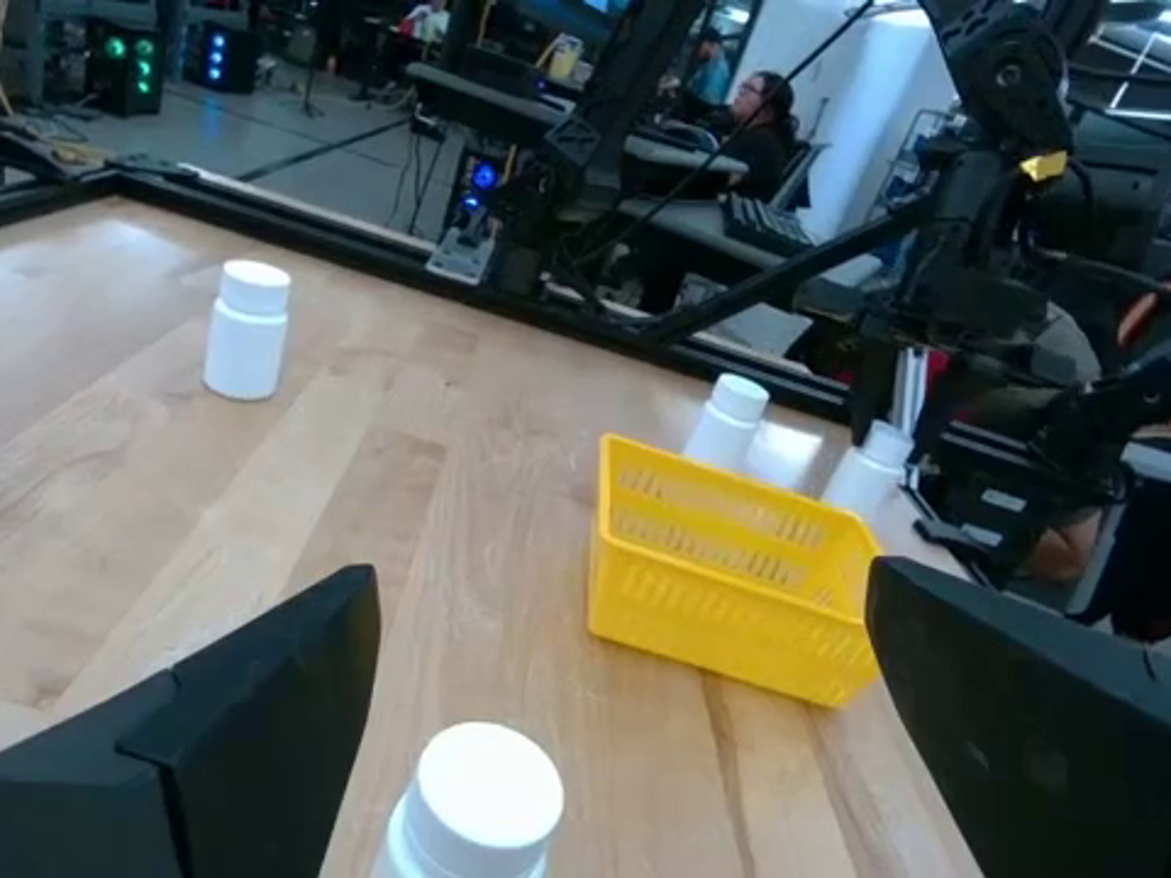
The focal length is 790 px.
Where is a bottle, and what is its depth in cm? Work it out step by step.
Location: (476, 815)
Edges: (401, 799), (562, 799)
Size in pixels = 562 - 401 = 161 px
True size ≈ 3.7 cm
Distance from the camera = focal length × true size / size in pixels = 790 × 3.7 / 161 = 18.2 cm
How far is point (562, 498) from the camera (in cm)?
44.7
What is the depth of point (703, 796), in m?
0.29
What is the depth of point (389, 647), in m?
0.31
